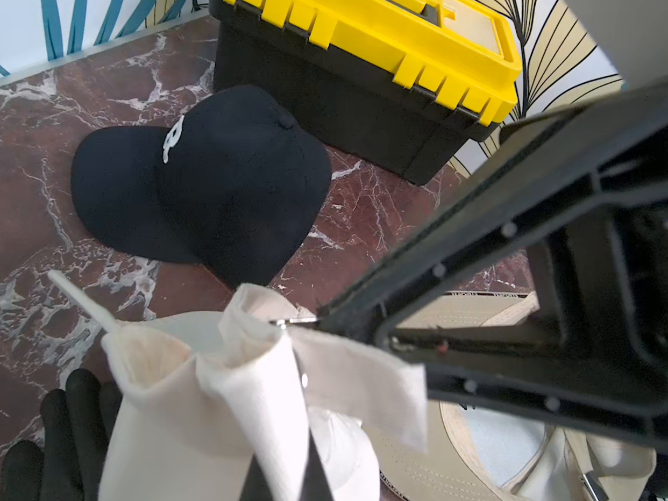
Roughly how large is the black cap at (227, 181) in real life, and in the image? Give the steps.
Actual size ≈ 24.7 cm
Edges: (85, 136), (319, 211)
Size in pixels = √((319 - 85)² + (211 - 136)²) = 246 px
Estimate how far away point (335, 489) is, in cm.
11.2
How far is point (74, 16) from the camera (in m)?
0.461
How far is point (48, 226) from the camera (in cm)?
32.9
